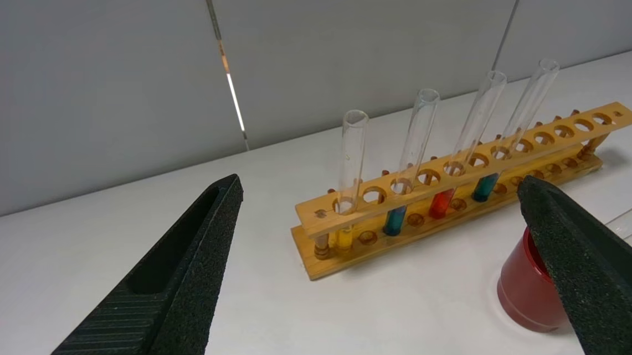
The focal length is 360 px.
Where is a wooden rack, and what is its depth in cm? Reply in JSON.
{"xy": [565, 162], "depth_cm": 47.6}
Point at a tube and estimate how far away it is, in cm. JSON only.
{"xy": [540, 82], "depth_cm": 30.1}
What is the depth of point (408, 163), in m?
0.310
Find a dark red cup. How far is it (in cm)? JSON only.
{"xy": [528, 295], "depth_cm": 31.0}
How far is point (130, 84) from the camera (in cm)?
38.3
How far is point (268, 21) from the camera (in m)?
0.397
